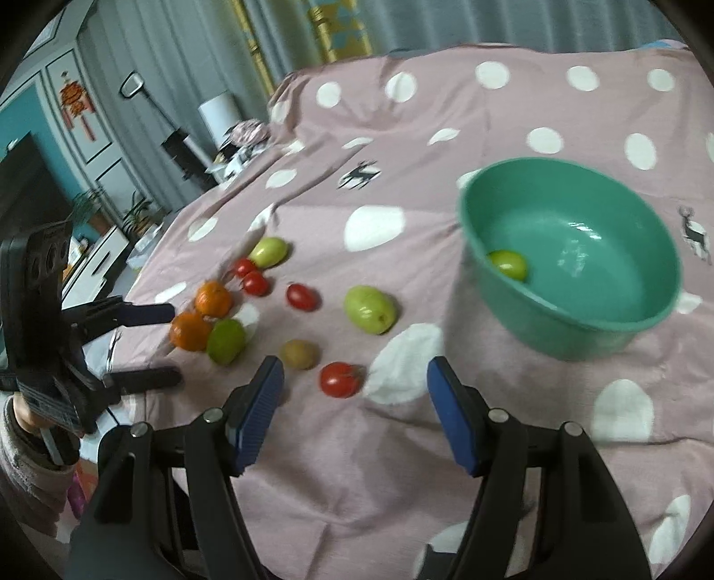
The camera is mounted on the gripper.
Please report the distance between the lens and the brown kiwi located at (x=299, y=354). 21.7 centimeters
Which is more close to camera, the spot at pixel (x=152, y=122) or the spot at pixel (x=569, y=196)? the spot at pixel (x=569, y=196)
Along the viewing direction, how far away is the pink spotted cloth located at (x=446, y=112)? 45.4 centimeters
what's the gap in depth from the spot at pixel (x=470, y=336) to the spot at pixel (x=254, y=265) 12.8 centimeters
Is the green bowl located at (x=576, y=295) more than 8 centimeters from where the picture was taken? yes
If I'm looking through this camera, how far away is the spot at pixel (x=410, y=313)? 21.8 centimeters
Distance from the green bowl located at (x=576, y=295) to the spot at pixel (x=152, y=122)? 228.1 centimeters
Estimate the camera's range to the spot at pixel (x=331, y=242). 32.1 centimeters
